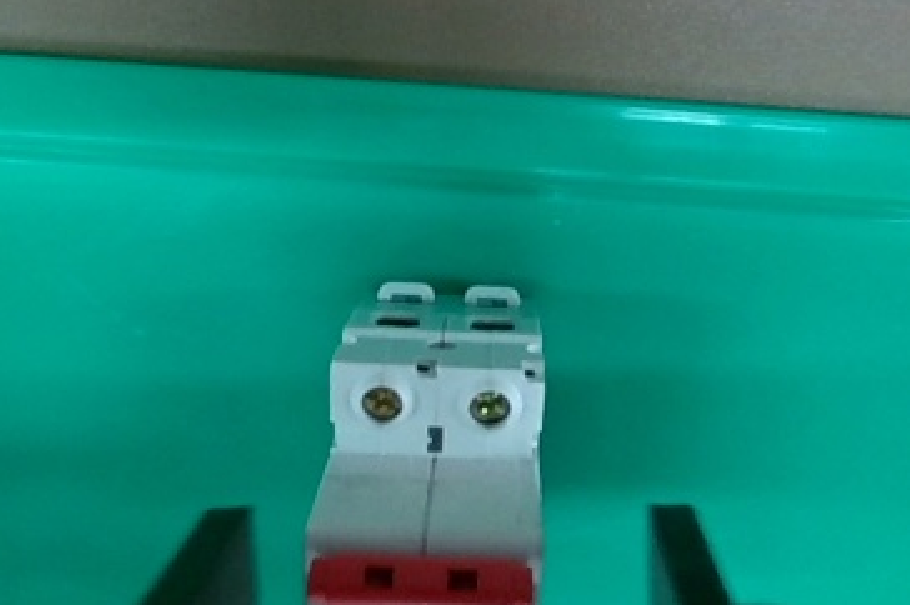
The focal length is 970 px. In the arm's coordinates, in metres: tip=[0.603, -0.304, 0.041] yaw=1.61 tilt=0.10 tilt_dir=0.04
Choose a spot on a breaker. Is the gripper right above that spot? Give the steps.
Breaker: at (428, 603)
Going straight down, the gripper lands at: (449, 546)
Gap right in the picture ≈ -0.002 m
Gap up in the picture ≈ 0.007 m (as if seen from straight overhead; perspective puts the point's pixel below the landing spot)
Picture right, in the arm's axes = (cos(yaw), sin(yaw)) = (cos(1.61), sin(1.61)) = (-0.039, 0.999)
Picture up, in the arm's axes = (-sin(yaw), cos(yaw)) = (-0.999, -0.039)
Move = gap right · picture right + gap up · picture up = -0.002 · (-0.039, 0.999) + 0.007 · (-0.999, -0.039) = (-0.007, -0.002) m
New position = tip + move = (0.603, -0.304) + (-0.007, -0.002) = (0.596, -0.306) m
Length of the move = √((-0.007)² + (-0.002)²) = 0.007 m
Lined up (within 0.02 m)? 0.007 < 0.02, so yes
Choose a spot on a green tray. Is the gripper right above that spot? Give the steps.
Green tray: at (908, 166)
Going straight down, the gripper lands at: (449, 546)
Gap right in the picture ≈ 0.083 m
Gap up in the picture ≈ 0.060 m
Picture right, in the arm's axes = (cos(yaw), sin(yaw)) = (cos(1.61), sin(1.61)) = (-0.039, 0.999)
Picture up, in the arm's axes = (-sin(yaw), cos(yaw)) = (-0.999, -0.039)
Move = gap right · picture right + gap up · picture up = 0.083 · (-0.039, 0.999) + 0.060 · (-0.999, -0.039) = (-0.063, 0.081) m
New position = tip + move = (0.603, -0.304) + (-0.063, 0.081) = (0.540, -0.223) m
Length of the move = √((-0.063)² + 0.081²) = 0.103 m
Lined up (within 0.02 m)? 0.103 ≥ 0.02, so no
